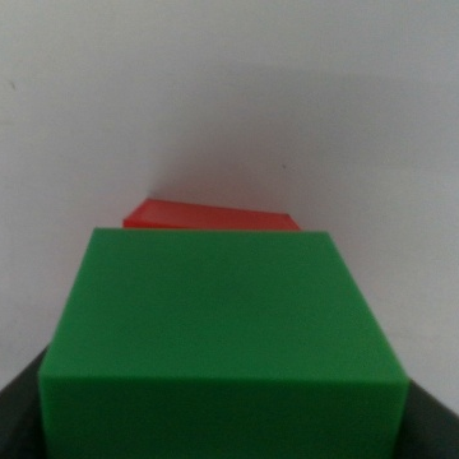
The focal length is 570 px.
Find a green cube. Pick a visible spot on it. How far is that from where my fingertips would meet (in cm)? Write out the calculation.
Where the fingertips would meet: pixel (203, 388), depth ≈ 11.9 cm
Green cube: pixel (223, 338), depth ≈ 8.5 cm
Forward = object depth − fingertip depth = 8.5 − 11.9 = -3.4 cm
Right of the fingertips ≈ 0.1 cm
Down from the fingertips ≈ -1.6 cm
Straight-line distance = √(forward² + right² + down²) = √((-3.4)² + 0.1² + (-1.6)²) = 3.8 cm
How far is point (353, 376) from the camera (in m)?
0.081
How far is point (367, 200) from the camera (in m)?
0.189
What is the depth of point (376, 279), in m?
0.192
